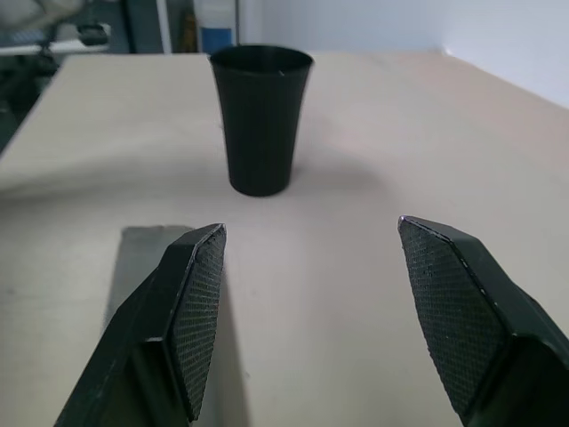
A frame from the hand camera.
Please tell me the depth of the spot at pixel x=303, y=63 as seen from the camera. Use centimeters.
30.8

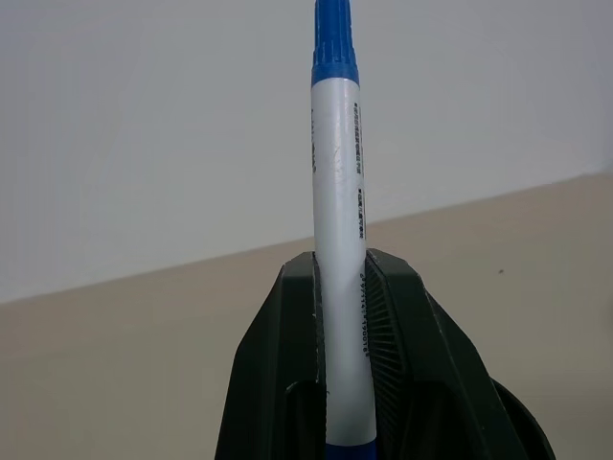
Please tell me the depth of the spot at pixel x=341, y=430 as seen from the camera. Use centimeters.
8.2

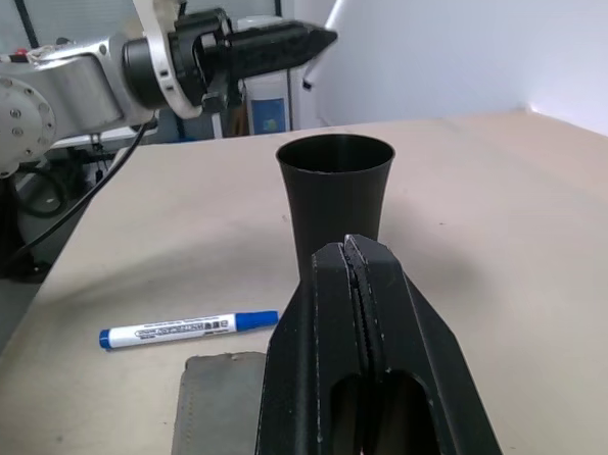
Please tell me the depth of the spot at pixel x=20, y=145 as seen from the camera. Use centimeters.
27.4

